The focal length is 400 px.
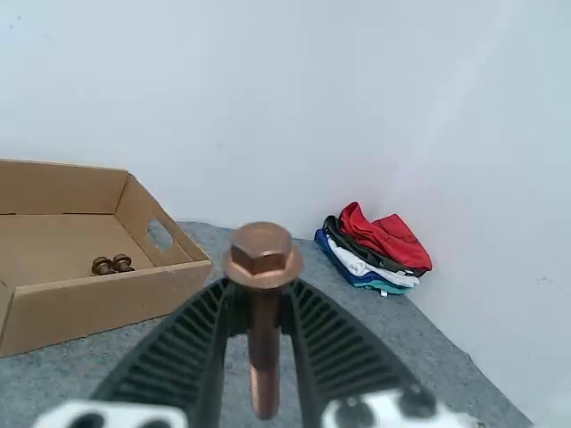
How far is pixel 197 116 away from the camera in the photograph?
550mm

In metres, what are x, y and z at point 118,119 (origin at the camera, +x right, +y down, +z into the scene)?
(-0.206, -0.117, 0.500)

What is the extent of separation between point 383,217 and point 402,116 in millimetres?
219

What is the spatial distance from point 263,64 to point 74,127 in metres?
0.26

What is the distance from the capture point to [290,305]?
11.0 centimetres

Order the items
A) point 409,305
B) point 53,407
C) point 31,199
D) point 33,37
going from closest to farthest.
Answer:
point 53,407
point 33,37
point 31,199
point 409,305

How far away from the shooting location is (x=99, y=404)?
0.244ft

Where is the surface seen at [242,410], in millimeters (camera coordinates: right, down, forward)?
(-39, 180, 370)

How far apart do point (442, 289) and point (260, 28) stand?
1.802ft

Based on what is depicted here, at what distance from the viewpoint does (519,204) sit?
0.67 m

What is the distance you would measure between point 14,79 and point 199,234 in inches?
11.69

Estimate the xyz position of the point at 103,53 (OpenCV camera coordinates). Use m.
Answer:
(-0.203, -0.180, 0.454)

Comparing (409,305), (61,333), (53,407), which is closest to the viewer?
(53,407)

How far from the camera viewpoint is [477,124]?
0.73 m

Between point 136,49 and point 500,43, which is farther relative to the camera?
point 500,43

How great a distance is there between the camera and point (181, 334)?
0.319 feet

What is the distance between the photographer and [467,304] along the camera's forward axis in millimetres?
714

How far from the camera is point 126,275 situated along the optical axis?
0.34 metres

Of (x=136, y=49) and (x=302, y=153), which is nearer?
(x=136, y=49)

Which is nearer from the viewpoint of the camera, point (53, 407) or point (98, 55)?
point (53, 407)

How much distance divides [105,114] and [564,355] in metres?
0.72

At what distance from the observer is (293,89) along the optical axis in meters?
0.61

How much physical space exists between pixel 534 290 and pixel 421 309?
203 mm
